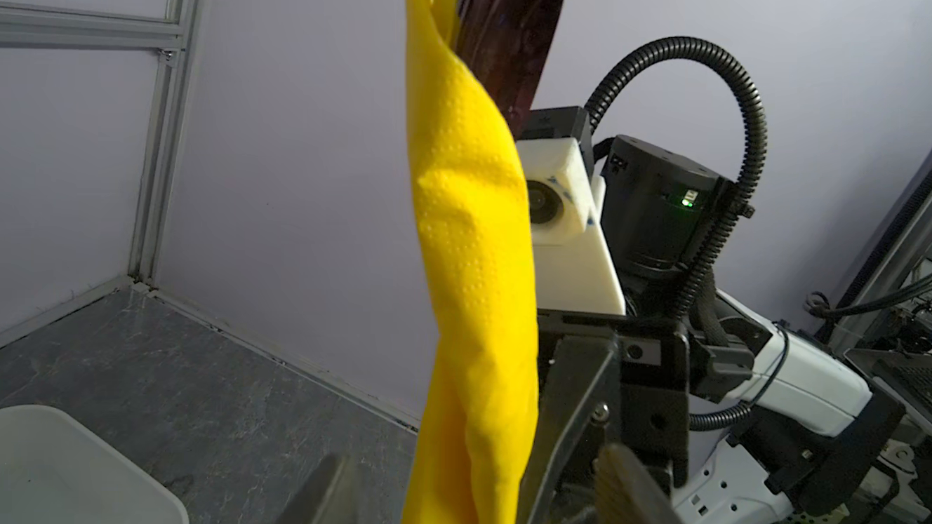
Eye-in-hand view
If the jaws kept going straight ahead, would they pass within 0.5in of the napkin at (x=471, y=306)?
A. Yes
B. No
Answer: B
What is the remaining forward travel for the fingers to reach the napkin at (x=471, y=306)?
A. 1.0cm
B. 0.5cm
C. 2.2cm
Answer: C
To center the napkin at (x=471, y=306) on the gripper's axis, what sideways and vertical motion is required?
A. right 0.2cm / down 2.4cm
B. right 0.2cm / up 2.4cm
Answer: B
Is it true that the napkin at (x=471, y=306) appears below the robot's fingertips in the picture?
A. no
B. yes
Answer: A
